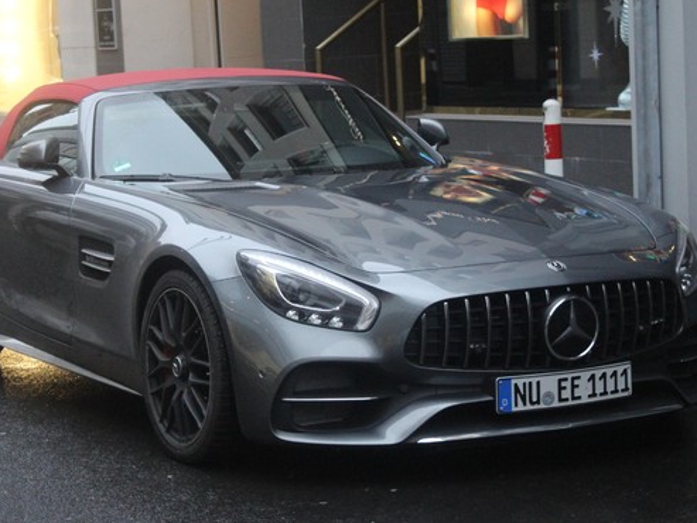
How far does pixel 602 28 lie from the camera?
42.5 ft

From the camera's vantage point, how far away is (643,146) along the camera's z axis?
8338 mm

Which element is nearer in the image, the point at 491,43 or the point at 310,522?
the point at 310,522

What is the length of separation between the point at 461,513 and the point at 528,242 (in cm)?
101

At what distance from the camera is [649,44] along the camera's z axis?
8.26 meters

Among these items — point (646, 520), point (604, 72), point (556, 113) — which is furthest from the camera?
point (604, 72)

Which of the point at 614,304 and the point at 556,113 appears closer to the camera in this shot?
the point at 614,304

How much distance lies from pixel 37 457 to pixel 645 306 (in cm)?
232

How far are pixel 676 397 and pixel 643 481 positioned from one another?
16.2 inches

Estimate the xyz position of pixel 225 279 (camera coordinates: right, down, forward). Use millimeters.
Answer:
(-419, 60, 5856)

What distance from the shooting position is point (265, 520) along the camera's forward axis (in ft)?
17.9

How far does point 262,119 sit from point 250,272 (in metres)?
1.53

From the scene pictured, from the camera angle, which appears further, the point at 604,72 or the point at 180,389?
the point at 604,72

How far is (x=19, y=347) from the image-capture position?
7.44 m

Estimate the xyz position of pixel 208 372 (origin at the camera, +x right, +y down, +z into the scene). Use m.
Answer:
(-0.49, 0.39, 5.97)

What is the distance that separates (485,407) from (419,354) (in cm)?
30

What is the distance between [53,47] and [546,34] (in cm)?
1079

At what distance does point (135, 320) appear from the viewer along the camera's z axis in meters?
6.40

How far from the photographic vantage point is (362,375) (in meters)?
5.61

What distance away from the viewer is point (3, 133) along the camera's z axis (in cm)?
816

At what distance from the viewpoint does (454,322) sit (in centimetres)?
560

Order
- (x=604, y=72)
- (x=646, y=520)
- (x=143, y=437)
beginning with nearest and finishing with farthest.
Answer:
(x=646, y=520), (x=143, y=437), (x=604, y=72)

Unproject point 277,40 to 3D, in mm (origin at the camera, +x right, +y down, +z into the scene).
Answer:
(-679, -2124, 16537)
